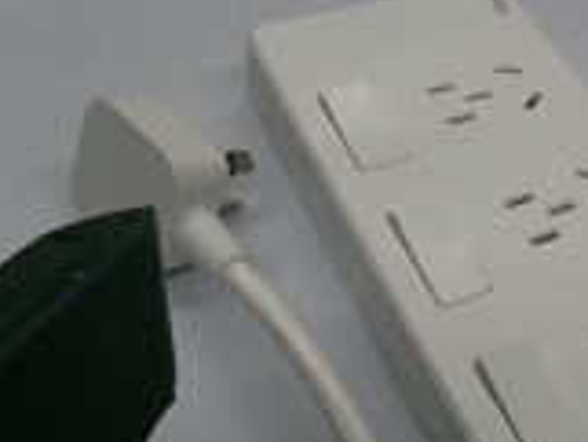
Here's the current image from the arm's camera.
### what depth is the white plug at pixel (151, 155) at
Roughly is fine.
19 cm

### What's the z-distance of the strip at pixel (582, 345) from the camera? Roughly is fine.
17 cm

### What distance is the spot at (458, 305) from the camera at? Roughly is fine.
18 cm

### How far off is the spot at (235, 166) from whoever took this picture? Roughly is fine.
21 cm

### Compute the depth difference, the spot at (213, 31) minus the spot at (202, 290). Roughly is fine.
6 cm

